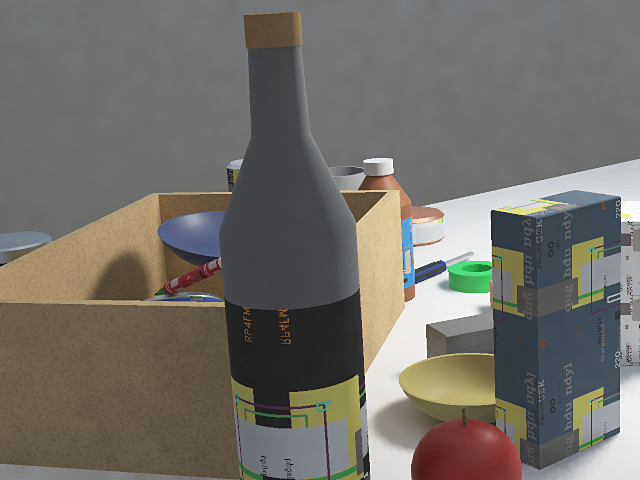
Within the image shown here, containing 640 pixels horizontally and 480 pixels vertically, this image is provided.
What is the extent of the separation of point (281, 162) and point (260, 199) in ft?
0.073

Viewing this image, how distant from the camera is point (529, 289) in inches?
25.23

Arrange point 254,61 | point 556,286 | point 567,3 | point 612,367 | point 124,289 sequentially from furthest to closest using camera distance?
point 567,3 → point 124,289 → point 612,367 → point 556,286 → point 254,61

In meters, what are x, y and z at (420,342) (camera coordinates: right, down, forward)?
(0.090, 0.092, 0.920)

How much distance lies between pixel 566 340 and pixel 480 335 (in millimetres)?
171

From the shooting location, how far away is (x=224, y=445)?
675 millimetres

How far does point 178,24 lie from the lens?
4083 millimetres

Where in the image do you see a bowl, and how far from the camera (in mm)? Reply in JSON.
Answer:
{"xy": [452, 386], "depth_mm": 793}

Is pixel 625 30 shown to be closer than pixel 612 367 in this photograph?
No

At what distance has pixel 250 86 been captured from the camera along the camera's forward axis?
0.540 m

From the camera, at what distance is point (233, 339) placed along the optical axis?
1.834ft

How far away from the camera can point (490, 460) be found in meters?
0.575

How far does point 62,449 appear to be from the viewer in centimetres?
71.0

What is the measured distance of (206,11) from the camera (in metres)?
4.071

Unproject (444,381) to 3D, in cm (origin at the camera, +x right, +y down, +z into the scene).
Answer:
(9.7, 11.0, 79.4)

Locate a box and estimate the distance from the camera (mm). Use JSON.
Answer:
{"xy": [557, 323], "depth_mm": 652}

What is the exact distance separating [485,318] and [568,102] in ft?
11.387

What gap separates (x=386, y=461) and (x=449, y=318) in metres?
0.309

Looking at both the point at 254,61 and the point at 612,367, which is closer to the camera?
the point at 254,61
